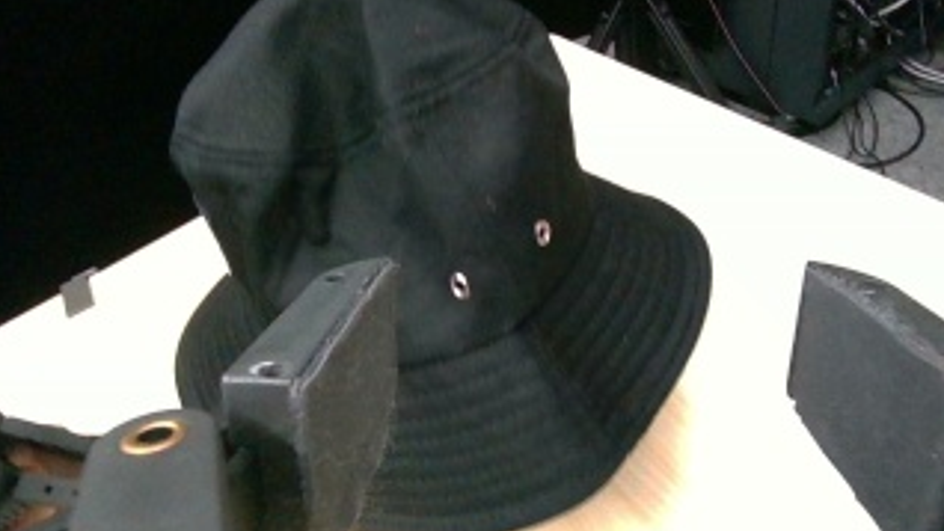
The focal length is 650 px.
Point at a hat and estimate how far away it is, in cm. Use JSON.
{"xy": [375, 137], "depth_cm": 23.3}
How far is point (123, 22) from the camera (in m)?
0.98
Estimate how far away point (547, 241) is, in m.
0.24
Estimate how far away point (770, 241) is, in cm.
45.6
